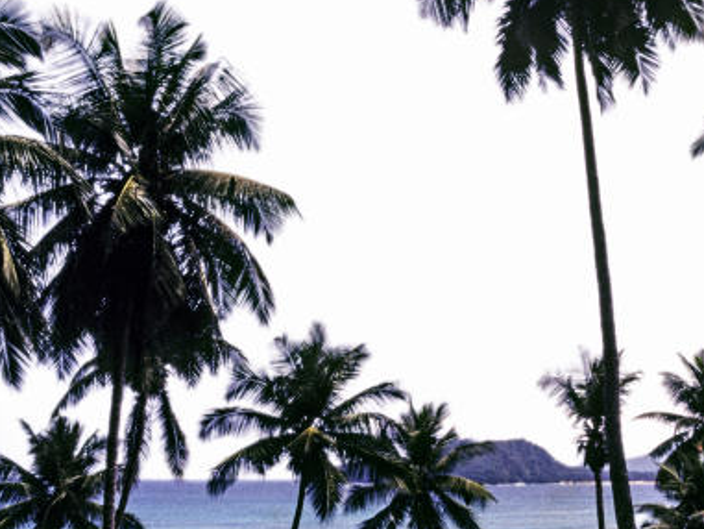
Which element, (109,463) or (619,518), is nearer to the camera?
(619,518)

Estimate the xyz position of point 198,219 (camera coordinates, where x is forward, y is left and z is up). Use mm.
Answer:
(14246, 3105, 850)

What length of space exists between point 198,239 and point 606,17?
8.33m

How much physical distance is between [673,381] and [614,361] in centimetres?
1355

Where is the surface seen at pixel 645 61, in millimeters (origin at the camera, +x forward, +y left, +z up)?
(12374, -4913, 3343)

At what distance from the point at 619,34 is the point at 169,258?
860cm

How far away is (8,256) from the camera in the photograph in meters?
10.2

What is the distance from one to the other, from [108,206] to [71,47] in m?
3.33

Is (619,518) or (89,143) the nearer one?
(619,518)

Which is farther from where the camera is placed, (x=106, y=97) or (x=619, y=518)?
(x=106, y=97)

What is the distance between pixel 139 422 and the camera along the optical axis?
50.8 ft

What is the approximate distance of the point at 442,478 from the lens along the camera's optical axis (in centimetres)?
1997

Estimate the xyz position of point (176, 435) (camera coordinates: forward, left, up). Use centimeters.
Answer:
(1657, 422, -413)

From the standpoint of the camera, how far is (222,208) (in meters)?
14.7

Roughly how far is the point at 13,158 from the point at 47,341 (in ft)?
12.4

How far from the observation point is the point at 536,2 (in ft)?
37.0

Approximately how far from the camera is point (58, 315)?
13218 mm

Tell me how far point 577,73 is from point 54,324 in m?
10.2

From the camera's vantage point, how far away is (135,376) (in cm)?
1483

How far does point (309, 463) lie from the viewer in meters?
17.6

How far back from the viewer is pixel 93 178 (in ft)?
45.5
